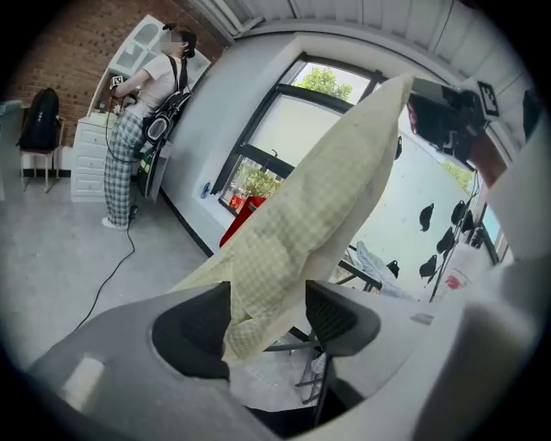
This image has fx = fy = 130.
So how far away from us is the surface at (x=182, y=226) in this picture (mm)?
The surface at (x=182, y=226) sits about 1329 mm away.

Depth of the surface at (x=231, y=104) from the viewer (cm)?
101.2 cm, roughly.

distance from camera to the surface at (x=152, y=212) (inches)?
The camera is 46.6 in from the surface at (x=152, y=212).

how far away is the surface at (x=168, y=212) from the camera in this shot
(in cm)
Roughly 136.1 cm.

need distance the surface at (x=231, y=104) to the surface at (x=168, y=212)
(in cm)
Approximately 141.3 cm.

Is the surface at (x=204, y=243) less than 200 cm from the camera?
Yep.

